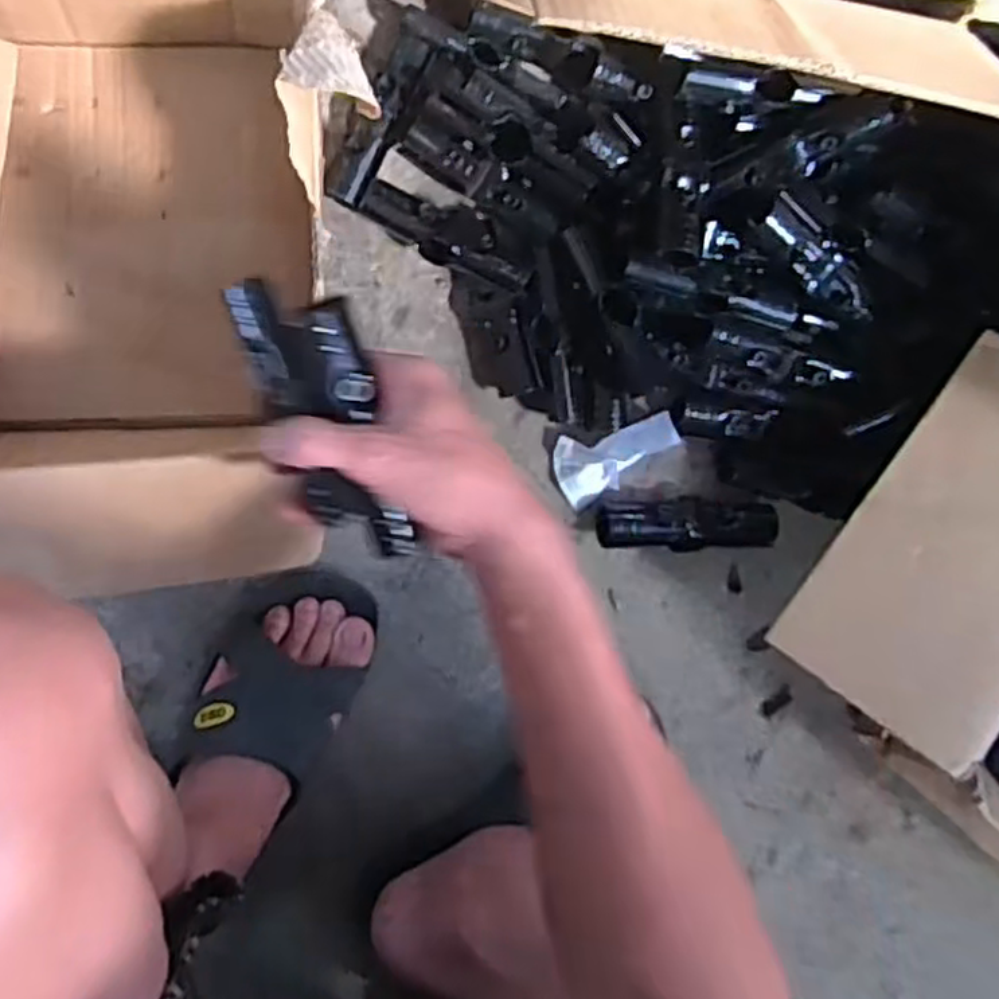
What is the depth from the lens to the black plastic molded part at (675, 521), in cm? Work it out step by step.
Opposite edges: (593, 529), (779, 518)
True span across the line of sight ≈ 13.8 cm
Apparent span = sqrt((779 - 593)^2 + (529 - 518)^2) = 186 px
Focal length ≈ 940 px
Depth = focal length * true span / apparent span = 940 * 13.8 / 186 = 69.7 cm
